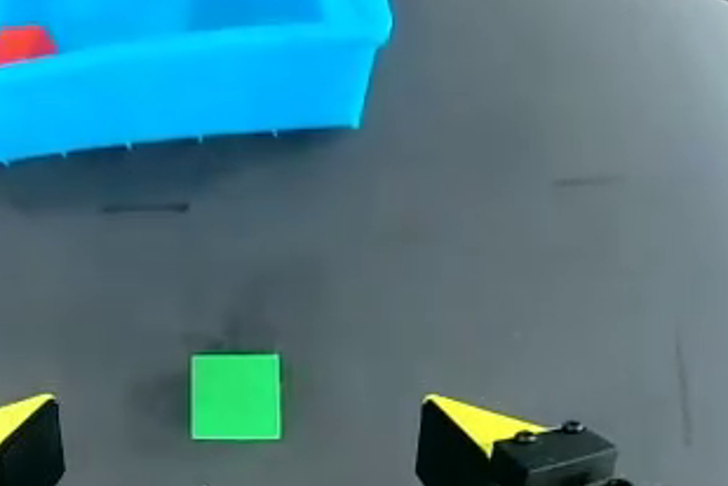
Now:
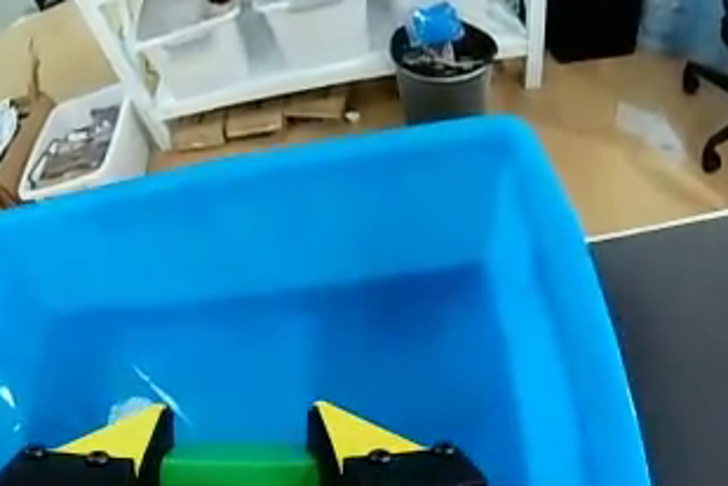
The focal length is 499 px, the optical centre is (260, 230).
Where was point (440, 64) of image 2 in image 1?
out of view
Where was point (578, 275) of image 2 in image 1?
out of view
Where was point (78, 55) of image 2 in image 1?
out of view
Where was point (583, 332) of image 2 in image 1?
out of view
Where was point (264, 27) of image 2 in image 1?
out of view
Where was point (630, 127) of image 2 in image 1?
out of view
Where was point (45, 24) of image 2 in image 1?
out of view
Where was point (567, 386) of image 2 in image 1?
out of view
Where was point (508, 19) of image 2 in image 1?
out of view
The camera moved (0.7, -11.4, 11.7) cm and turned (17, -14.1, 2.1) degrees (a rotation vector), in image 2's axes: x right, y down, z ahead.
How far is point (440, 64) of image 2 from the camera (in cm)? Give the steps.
In image 1: out of view, so can't triangulate
Depth by eye ≈ 104.4 cm
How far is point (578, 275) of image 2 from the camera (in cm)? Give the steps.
In image 1: out of view, so can't triangulate
Depth by eye ≈ 9.8 cm
